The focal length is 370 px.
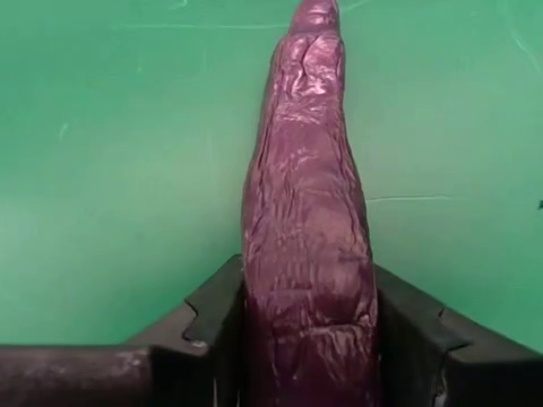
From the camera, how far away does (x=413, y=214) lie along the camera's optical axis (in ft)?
0.39

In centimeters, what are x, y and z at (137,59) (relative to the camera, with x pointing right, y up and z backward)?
(-4.5, 4.9, -12.2)

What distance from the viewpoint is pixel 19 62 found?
0.12 meters

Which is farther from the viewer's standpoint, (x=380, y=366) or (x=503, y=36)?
(x=503, y=36)

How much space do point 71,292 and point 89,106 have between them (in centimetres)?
6.0

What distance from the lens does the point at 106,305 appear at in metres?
0.11

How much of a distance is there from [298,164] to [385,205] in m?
0.05

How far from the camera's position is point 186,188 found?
0.12 metres

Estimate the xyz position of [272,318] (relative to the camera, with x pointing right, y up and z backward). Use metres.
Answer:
(0.000, -0.022, -0.069)

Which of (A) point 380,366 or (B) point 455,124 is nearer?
(A) point 380,366

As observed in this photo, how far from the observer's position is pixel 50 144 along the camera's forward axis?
0.12 metres

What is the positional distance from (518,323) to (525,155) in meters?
0.05

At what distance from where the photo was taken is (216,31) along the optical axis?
12.4 cm

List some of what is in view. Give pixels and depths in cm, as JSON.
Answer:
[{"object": "dark purple eggplant", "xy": [304, 170], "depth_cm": 7.8}]

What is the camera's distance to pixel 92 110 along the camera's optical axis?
0.12 m

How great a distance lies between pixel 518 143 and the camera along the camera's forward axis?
0.399 feet

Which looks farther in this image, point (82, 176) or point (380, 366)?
point (82, 176)

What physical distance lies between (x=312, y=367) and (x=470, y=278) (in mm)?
74
